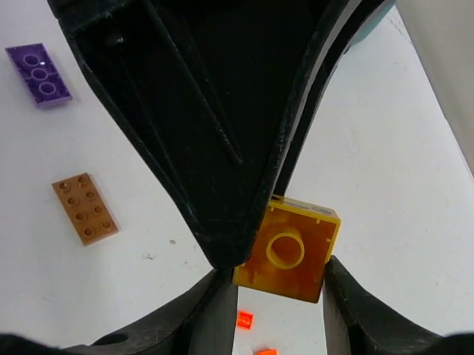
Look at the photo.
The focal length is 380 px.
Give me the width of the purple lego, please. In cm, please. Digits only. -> 3.0
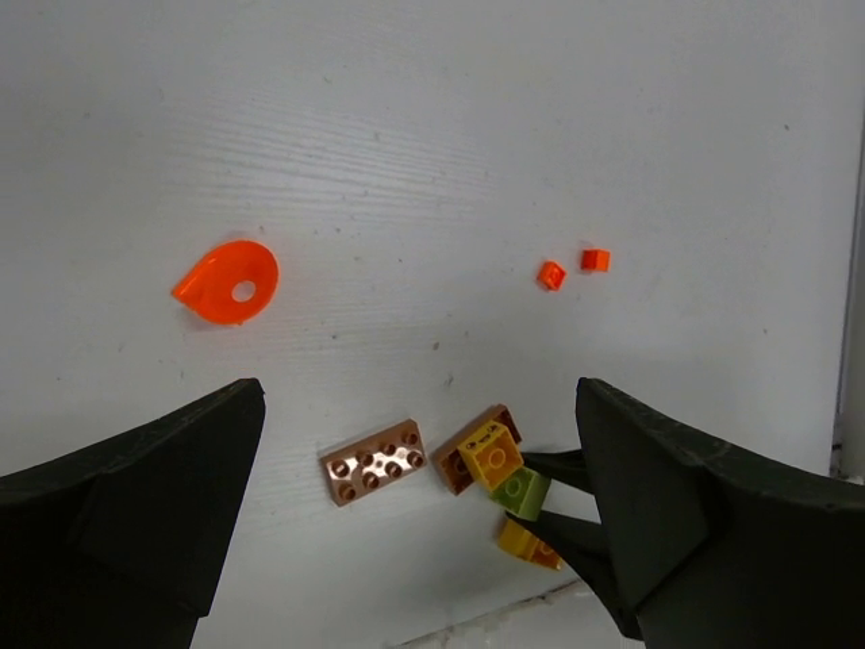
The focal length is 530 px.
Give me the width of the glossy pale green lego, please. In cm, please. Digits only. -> 2.9
